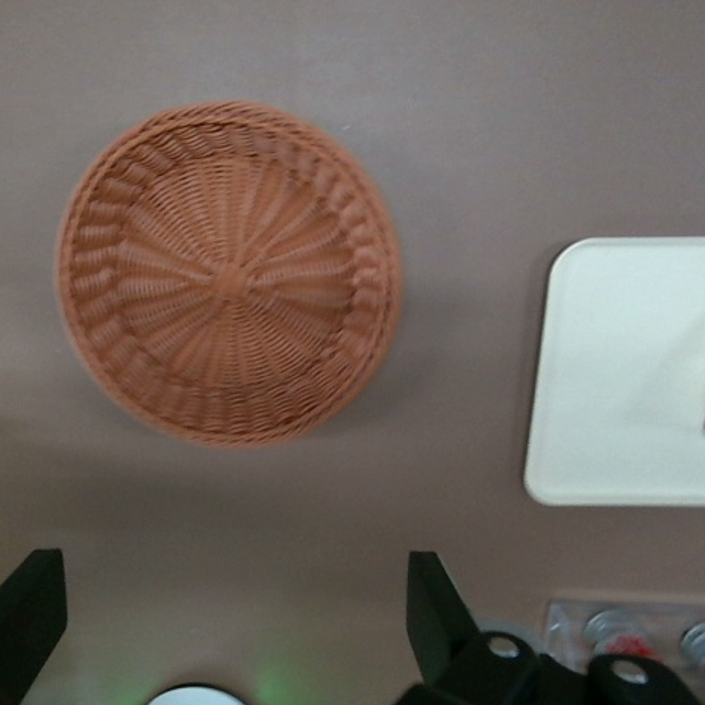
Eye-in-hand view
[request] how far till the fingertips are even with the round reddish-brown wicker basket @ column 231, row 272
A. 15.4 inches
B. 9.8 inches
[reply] A.
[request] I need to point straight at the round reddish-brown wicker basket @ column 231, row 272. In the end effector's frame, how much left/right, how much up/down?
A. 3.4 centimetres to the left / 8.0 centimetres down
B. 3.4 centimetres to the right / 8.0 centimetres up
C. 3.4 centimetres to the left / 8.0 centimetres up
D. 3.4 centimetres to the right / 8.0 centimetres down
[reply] C.
